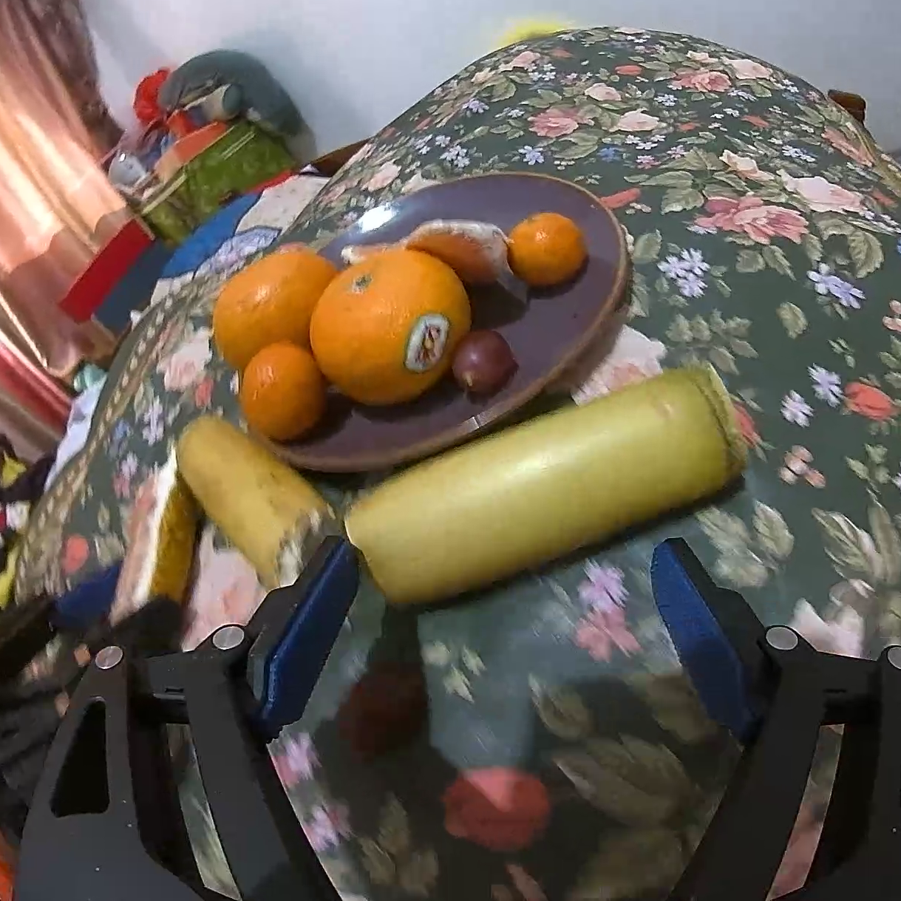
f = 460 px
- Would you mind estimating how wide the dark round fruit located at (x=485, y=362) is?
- 2.2cm
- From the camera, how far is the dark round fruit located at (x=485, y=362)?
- 15.1cm
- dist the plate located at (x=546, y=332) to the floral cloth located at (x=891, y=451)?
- 13.8cm
